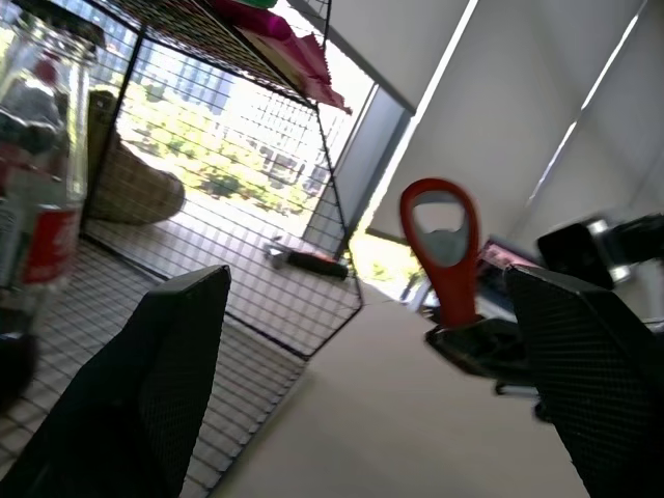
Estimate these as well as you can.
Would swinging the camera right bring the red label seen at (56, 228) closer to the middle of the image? No.
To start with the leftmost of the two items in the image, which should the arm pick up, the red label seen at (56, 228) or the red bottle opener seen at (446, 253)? The red label.
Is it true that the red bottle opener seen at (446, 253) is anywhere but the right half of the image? No.
